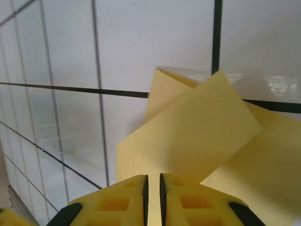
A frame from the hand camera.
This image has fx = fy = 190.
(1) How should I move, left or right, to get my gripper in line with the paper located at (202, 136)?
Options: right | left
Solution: right
